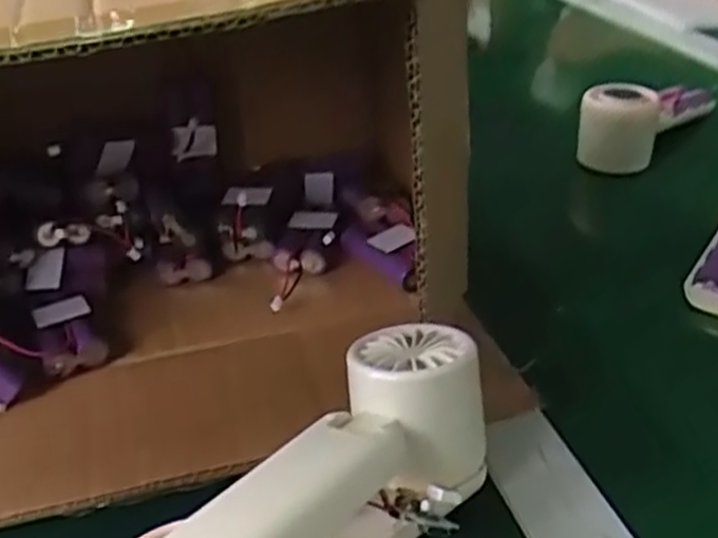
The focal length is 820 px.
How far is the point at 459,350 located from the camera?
13.51 inches

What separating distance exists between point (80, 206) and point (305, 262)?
5.59 inches

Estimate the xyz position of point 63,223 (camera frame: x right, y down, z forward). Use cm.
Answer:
(-17.5, -2.7, 48.1)

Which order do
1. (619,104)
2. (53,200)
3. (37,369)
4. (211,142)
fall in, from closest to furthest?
1. (37,369)
2. (53,200)
3. (211,142)
4. (619,104)

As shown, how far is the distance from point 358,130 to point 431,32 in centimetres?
24.3

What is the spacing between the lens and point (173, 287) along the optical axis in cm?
51.9

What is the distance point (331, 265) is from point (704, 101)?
41.0 centimetres

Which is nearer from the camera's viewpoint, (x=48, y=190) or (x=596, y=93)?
(x=48, y=190)

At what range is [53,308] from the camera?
1.515 ft

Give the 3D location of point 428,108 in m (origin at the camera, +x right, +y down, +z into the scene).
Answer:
(0.035, -0.081, 0.417)

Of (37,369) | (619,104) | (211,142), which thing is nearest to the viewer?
(37,369)

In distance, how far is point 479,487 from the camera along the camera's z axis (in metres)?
0.358

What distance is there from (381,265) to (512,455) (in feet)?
0.521

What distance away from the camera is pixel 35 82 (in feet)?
1.403

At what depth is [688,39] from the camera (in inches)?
37.22

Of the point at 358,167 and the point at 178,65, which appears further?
the point at 358,167

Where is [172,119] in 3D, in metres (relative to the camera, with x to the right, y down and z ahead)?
(-0.117, -0.094, 0.514)

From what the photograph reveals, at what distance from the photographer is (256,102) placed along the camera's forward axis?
54.1cm

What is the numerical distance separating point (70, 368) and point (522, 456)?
241 mm

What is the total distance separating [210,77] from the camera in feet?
1.595

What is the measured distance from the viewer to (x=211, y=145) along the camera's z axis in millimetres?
555

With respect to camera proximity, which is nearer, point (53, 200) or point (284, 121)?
point (53, 200)

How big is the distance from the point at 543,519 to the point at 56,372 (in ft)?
0.857
